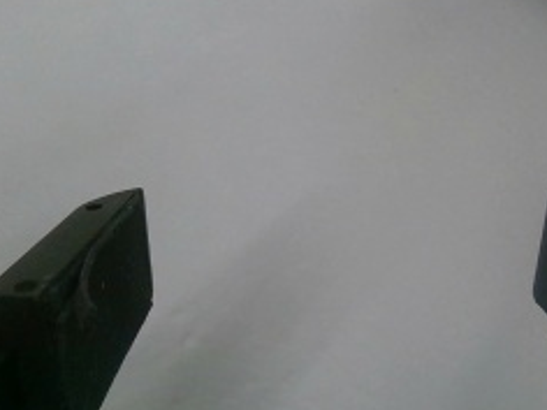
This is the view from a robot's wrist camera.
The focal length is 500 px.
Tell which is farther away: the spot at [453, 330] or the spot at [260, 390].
the spot at [453, 330]

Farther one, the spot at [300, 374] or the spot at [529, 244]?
the spot at [529, 244]

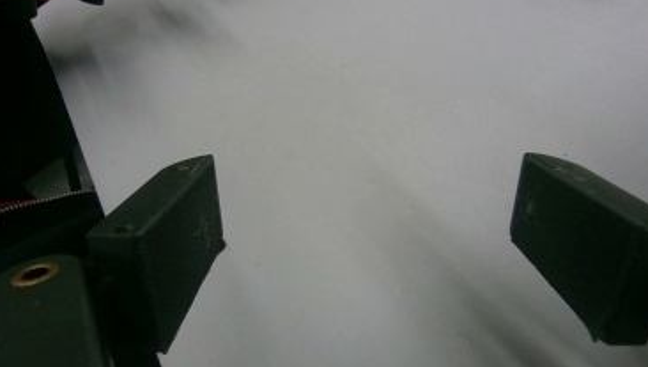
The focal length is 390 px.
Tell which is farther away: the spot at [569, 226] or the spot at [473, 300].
the spot at [473, 300]

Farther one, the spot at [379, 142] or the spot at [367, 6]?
the spot at [367, 6]

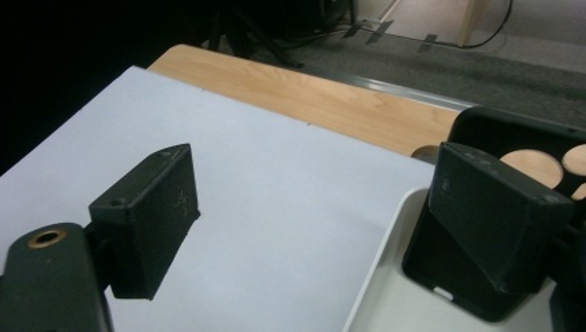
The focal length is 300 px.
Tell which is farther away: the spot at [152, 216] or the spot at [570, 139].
the spot at [570, 139]

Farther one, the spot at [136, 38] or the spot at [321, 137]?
the spot at [136, 38]

